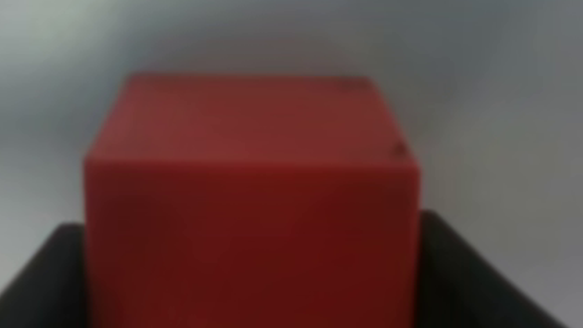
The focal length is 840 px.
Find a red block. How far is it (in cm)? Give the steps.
Pixel: (254, 199)
Endpoints: (86, 230), (417, 230)
Apparent size = 417 − 86 = 331 px
True size ≈ 4.1 cm
Depth = focal length × true size / apparent size = 840 × 4.1 / 331 = 10.4 cm
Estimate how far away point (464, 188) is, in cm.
13.7
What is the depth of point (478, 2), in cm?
13.1
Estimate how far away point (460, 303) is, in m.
0.10
